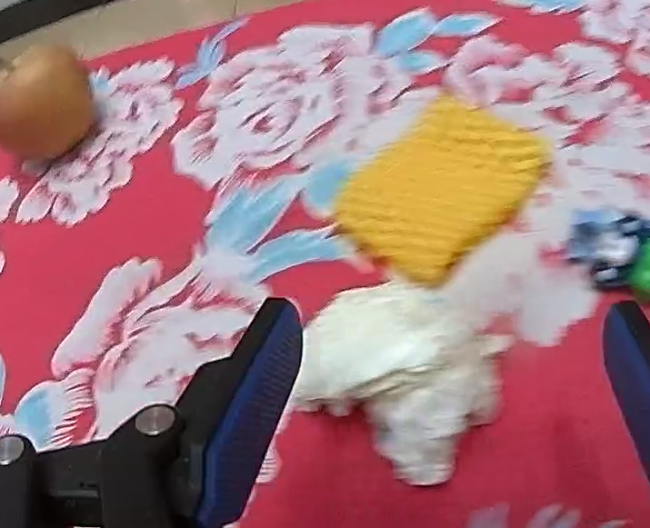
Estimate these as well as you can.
Operator: Depth of pixel x=200, y=200 from the viewer?
Robot: Somewhere near 265 mm.
Operator: Measure pixel x=223, y=113 to pixel x=187, y=215, straight line.
Robot: They're about 71 mm apart.
Operator: pixel x=187, y=215 vs pixel x=646, y=203, which is further away
Robot: Pixel x=187, y=215.
